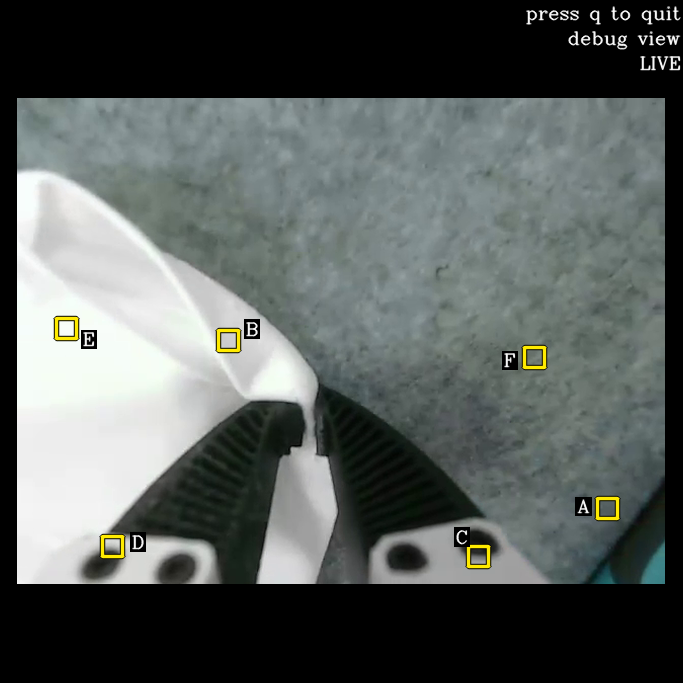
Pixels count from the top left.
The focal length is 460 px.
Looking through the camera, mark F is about 120 mm away.
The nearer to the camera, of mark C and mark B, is mark C.
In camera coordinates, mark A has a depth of 138 mm.
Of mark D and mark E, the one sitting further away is mark E.
